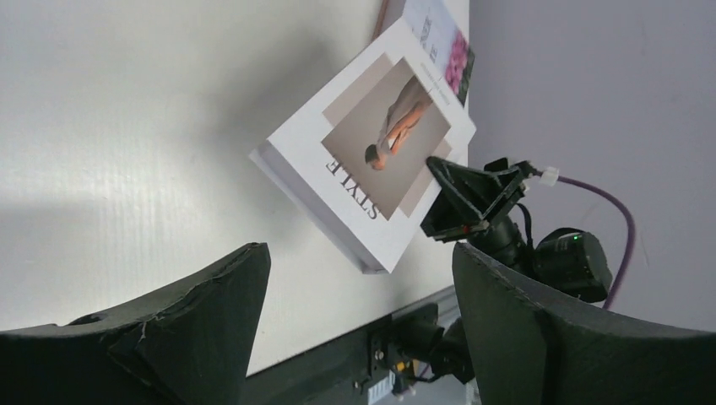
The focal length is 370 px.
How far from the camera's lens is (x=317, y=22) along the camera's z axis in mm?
444

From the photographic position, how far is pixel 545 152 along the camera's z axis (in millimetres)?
722

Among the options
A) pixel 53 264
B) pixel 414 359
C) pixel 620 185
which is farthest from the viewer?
pixel 620 185

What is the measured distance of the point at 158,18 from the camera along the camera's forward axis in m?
0.306

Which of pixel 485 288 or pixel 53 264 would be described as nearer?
pixel 485 288

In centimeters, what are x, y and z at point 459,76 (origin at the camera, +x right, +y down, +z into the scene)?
(18.0, -23.4, 62.8)

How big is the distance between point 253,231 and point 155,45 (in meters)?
0.192

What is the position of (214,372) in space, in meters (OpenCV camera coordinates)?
(-0.038, 0.043, 0.096)

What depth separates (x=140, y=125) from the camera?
0.979ft

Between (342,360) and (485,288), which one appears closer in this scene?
(485,288)

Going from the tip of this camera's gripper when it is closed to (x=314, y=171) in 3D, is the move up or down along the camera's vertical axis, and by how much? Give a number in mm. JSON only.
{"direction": "up", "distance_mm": 48}

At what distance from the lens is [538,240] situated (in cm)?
74.0

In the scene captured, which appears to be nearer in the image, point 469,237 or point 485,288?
point 485,288

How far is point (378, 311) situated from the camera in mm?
559

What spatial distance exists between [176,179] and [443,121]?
275mm

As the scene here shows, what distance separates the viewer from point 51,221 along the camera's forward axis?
0.258m

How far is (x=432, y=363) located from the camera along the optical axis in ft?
1.785

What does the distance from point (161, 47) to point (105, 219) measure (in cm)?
15.3

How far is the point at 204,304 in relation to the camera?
9.0 centimetres

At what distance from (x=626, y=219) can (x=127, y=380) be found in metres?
0.773

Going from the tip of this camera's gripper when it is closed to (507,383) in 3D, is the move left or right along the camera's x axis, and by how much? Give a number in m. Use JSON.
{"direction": "right", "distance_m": 0.040}

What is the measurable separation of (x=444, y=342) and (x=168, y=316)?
1.715ft

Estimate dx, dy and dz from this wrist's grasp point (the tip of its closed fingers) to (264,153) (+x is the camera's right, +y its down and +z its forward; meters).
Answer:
(-0.068, -0.061, 0.124)

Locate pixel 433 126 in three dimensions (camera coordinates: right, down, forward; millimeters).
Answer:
(80, -88, 381)

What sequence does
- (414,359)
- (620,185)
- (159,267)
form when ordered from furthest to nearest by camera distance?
(620,185), (414,359), (159,267)

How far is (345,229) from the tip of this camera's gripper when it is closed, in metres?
0.150

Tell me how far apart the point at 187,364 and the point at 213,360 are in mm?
14
